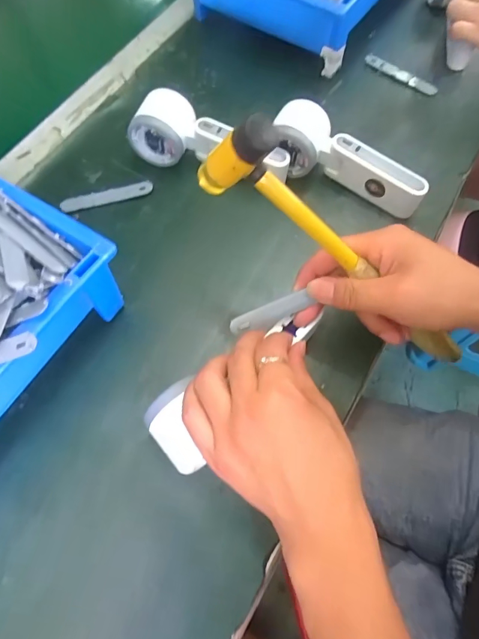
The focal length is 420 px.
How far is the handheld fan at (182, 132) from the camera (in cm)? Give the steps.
Edge pixels: (142, 102), (285, 181)
Actual span ≈ 17.1 cm
Span in pixels = √((285 - 142)² + (181 - 102)²) = 163 px
Depth = focal length · actual span / span in pixels = 420 · 17.1 / 163 = 44.1 cm
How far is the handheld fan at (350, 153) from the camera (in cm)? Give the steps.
Edge pixels: (274, 119), (411, 216)
Actual span ≈ 17.1 cm
Span in pixels = √((411 - 274)² + (216 - 119)²) = 168 px
Depth = focal length · actual span / span in pixels = 420 · 17.1 / 168 = 42.8 cm
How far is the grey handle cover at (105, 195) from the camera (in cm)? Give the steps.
Edge pixels: (59, 208), (153, 187)
Actual span ≈ 10.1 cm
Span in pixels = √((153 - 59)² + (208 - 187)²) = 96 px
Depth = focal length · actual span / span in pixels = 420 · 10.1 / 96 = 44.2 cm
